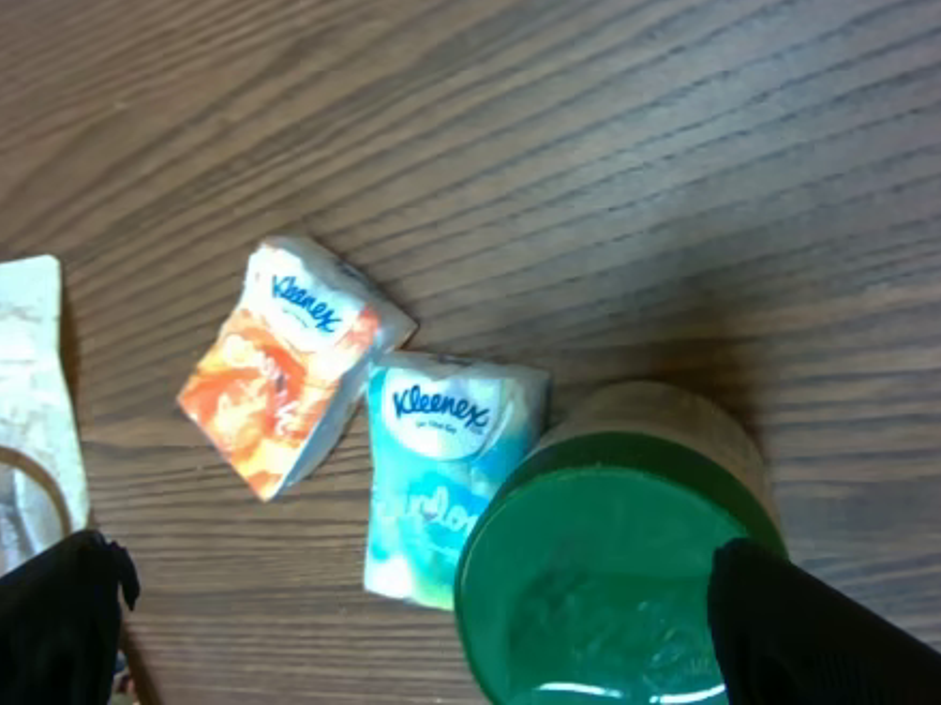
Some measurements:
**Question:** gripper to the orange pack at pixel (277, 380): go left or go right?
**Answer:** I'm going with left.

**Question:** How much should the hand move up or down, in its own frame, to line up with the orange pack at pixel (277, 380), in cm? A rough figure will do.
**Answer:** Move 4 centimeters down.

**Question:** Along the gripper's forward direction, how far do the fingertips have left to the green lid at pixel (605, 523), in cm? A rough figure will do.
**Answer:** Approximately 3 centimeters.

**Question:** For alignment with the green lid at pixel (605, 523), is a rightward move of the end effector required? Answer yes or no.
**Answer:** yes

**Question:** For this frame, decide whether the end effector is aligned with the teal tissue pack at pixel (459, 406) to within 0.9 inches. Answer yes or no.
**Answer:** no

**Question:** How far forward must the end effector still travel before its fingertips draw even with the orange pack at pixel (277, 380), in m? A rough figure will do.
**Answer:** Approx. 0.12 meters.

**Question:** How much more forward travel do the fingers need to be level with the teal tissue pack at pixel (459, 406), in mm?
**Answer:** Still 98 millimeters.

